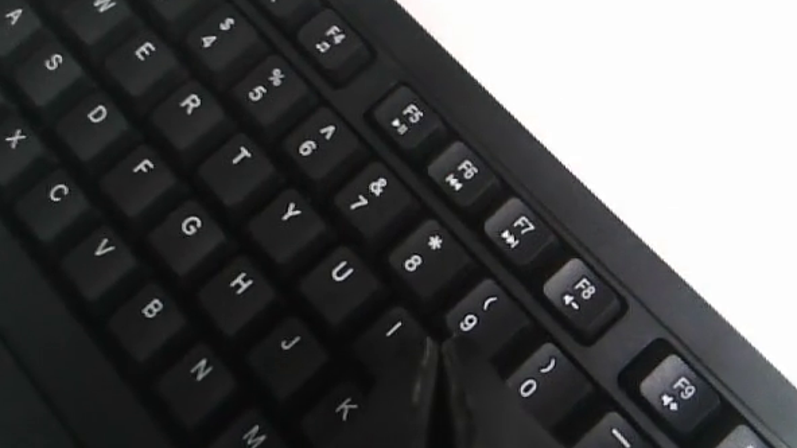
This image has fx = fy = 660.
To grab the keyboard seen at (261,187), do I steer left or right?
Answer: Left.
How far does the TCP still need to travel forward to reach the level of the keyboard? No need to be exact.
Answer: Approximately 5 centimetres.
